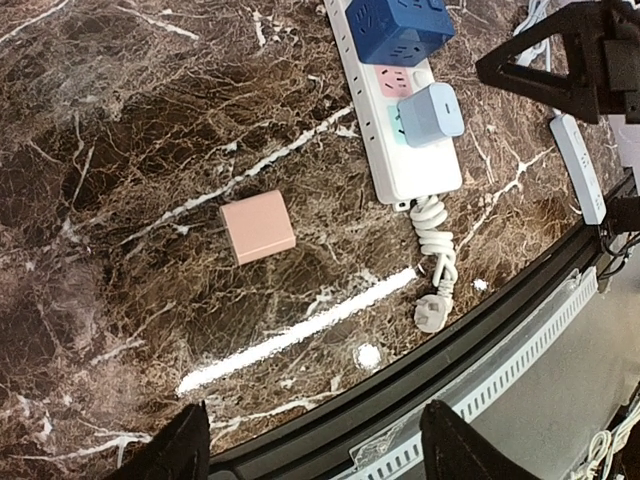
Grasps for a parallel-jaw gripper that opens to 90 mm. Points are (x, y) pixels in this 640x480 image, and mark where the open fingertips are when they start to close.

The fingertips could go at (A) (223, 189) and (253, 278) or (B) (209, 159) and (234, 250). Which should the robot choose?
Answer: A

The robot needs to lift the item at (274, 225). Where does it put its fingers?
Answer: [[211, 242], [294, 215]]

